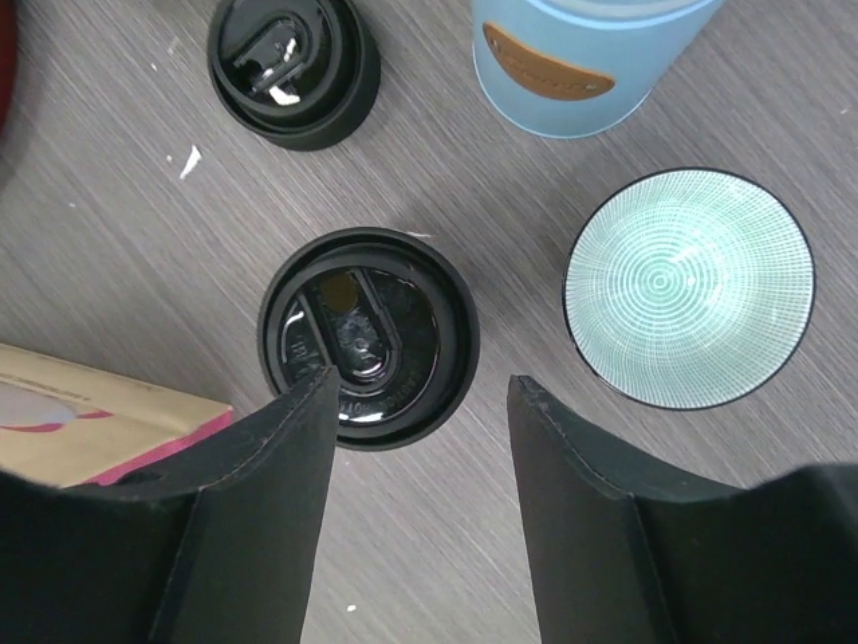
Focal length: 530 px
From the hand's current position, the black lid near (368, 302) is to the left.
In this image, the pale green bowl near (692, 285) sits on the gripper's right.
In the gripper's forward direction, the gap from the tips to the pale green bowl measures 113 millimeters.
